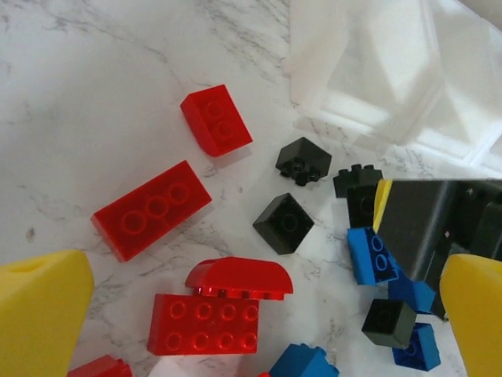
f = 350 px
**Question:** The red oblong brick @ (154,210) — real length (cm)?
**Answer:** 6.4 centimetres

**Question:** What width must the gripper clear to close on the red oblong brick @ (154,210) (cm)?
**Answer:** 3.2 centimetres

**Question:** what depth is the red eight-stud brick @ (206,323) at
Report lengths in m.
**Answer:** 0.202 metres

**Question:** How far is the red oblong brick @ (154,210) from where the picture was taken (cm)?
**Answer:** 20.8 centimetres

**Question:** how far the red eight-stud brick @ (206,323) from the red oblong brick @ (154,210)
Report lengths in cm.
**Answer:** 7.3 centimetres

